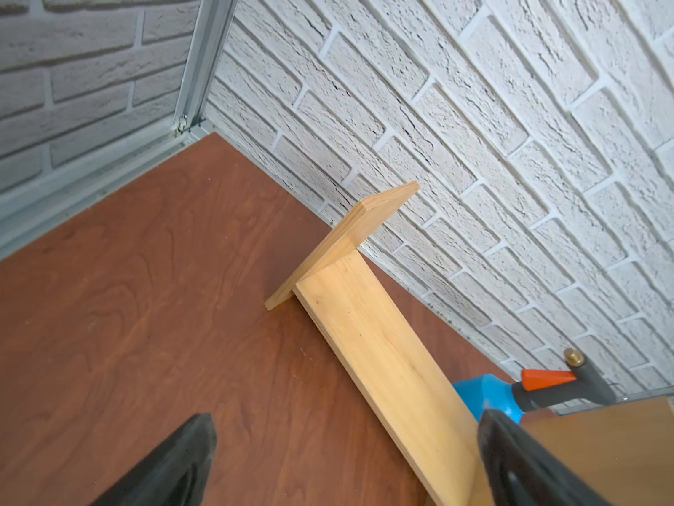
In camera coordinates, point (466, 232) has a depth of 0.56 metres.
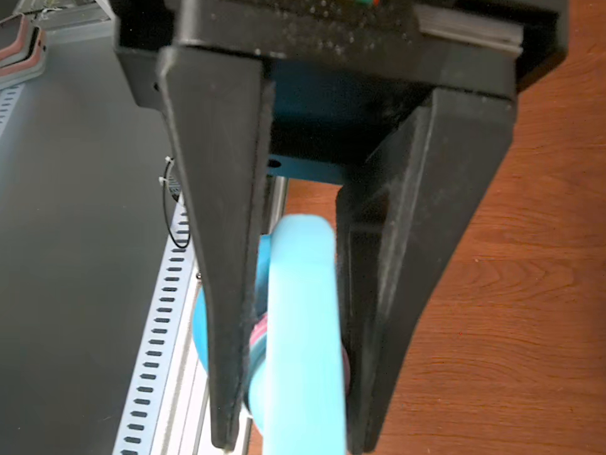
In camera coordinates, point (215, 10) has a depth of 0.08 metres.
